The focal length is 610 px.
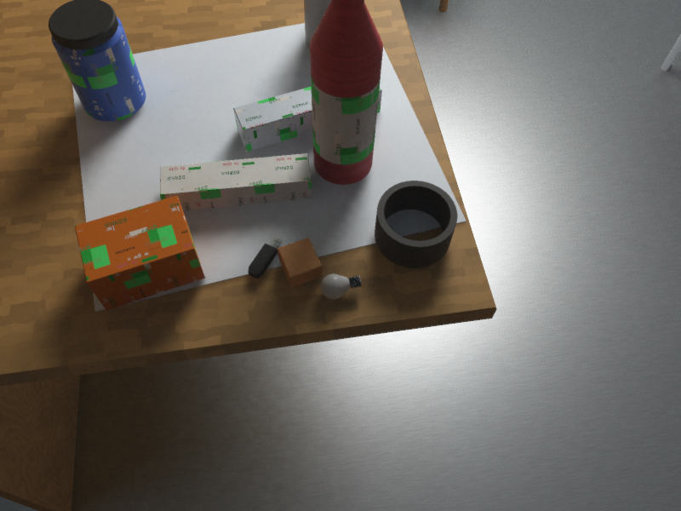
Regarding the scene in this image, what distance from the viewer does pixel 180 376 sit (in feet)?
4.655

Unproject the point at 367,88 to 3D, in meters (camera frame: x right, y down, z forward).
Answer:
(0.028, -0.176, 0.642)

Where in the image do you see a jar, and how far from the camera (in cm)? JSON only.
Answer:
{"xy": [97, 59], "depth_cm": 72.7}

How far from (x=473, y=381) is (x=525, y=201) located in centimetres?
55.4

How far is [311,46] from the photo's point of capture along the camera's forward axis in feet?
2.051

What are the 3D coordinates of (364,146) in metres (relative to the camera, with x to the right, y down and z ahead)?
(0.029, -0.129, 0.723)

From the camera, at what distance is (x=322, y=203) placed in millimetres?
758

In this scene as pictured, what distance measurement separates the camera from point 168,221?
2.172 ft

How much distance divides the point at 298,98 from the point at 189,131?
0.153m

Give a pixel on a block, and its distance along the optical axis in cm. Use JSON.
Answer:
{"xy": [300, 262], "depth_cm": 68.5}

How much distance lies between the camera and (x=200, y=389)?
4.606 ft

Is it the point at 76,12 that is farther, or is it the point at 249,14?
the point at 249,14

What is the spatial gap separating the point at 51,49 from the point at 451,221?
640mm

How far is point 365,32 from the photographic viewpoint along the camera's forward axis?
59.8cm

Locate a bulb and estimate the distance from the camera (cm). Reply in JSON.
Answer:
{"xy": [339, 285], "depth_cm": 67.2}

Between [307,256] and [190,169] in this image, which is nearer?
[307,256]

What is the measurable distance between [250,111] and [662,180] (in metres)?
1.405

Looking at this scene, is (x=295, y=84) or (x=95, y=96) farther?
(x=295, y=84)

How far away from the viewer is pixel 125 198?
2.483 ft

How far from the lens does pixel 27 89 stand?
0.851m
